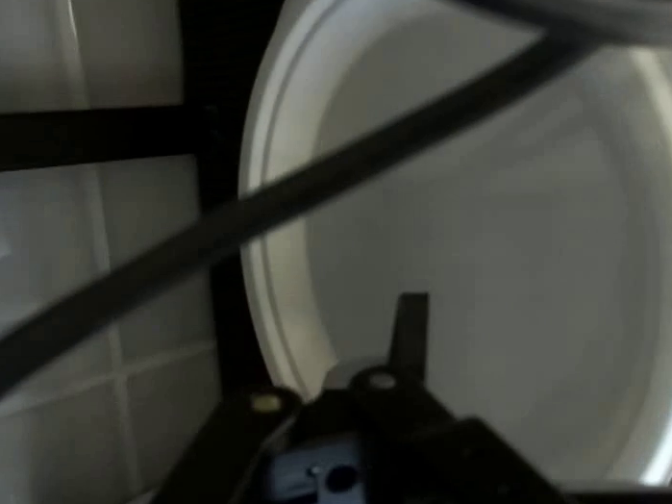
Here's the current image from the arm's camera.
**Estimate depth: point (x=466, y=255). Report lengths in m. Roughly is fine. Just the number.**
0.24

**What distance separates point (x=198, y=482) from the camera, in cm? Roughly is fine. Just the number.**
10

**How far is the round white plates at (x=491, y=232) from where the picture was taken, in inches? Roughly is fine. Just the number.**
9

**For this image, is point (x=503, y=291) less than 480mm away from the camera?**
yes

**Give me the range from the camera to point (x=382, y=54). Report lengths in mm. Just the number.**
265

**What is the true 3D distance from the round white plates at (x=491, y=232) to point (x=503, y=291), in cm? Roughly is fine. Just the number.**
2

